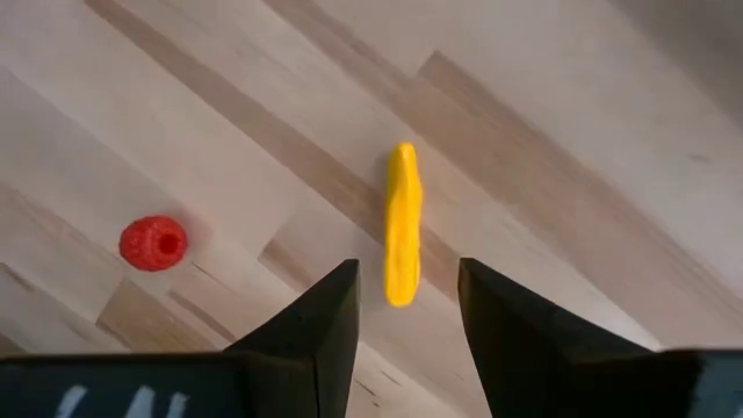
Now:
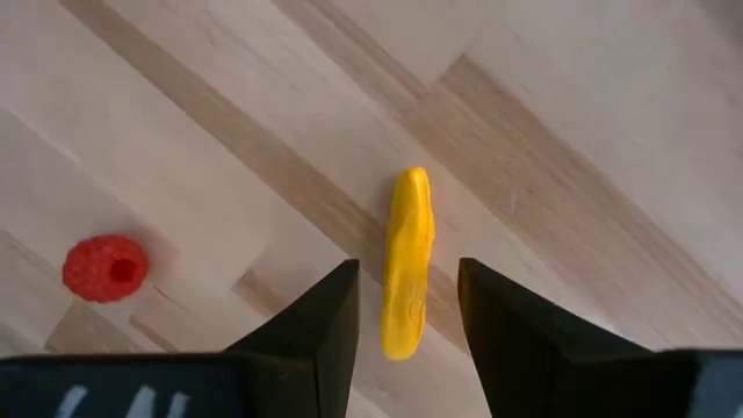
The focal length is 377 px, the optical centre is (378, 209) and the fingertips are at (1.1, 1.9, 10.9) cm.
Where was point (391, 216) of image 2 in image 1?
[387, 186]
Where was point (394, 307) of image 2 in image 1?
[392, 261]
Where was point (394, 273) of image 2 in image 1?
[391, 233]
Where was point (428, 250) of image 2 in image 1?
[419, 211]
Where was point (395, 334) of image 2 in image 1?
[395, 284]
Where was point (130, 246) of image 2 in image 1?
[173, 225]
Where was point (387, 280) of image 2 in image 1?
[385, 240]
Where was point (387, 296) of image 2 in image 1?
[386, 253]
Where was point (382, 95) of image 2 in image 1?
[374, 88]
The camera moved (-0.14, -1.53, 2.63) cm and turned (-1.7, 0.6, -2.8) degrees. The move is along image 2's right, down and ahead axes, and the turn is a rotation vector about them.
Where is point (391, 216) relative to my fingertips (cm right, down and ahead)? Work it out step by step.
In image 1: (387, 186)
Lens distortion: small
Without the rotation = (387, 186) rotated by (1.7, -0.6, 2.8) degrees = (384, 175)
Disparity in y = 175 - 216 = -41 px
Pixels from centre = 175 - 209 = -34 px
Depth = (focal length * move down - pixels from centre * move ahead) / disparity = (377 * (-1.53) - (-34) * 2.63) / (-41) = (-576.81 - (-89.42)) / (-41) = -487.39 / (-41) = 11.9 cm
Right of the camera = (x - centre x) * depth / focal length = (391 - 378) * 11.9 / 377 = 0.4 cm
Down from the camera = (y - centre y) * depth / focal length = (216 - 209) * 11.9 / 377 = 0.2 cm
Offset = (right, down, depth) - fingertips = (0.4, 0.2, 11.9) - (1.1, 1.9, 10.9) = (-0.7, -1.7, 1.0) cm
Between the fingers? maybe
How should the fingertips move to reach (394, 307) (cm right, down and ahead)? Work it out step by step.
In image 1: (392, 261)
Lens distortion: small
Without the rotation = (392, 261) rotated by (1.7, -0.6, 2.8) degrees = (386, 250)
Disparity in y = 250 - 307 = -57 px
Pixels from centre = 250 - 209 = 41 px
Depth = (focal length * move down - pixels from centre * move ahead) / disparity = (377 * (-1.53) - 41 * 2.63) / (-57) = (-576.81 - 107.83) / (-57) = -684.64 / (-57) = 12.0 cm
Right of the camera = (x - centre x) * depth / focal length = (394 - 378) * 12.0 / 377 = 0.5 cm
Down from the camera = (y - centre y) * depth / focal length = (307 - 209) * 12.0 / 377 = 3.1 cm
Offset = (right, down, depth) - fingertips = (0.5, 3.1, 12.0) - (1.1, 1.9, 10.9) = (-0.6, 1.2, 1.1) cm
Between the fingers? maybe
